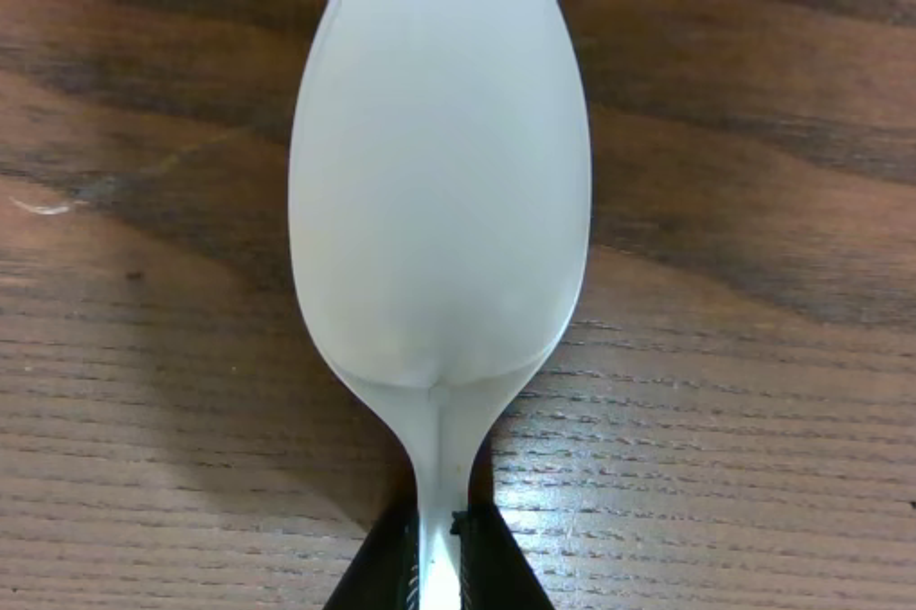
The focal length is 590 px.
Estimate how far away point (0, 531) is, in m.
0.095
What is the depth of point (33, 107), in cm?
6.9
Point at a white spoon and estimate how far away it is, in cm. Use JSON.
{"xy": [441, 170], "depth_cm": 6.8}
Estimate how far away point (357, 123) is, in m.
0.067
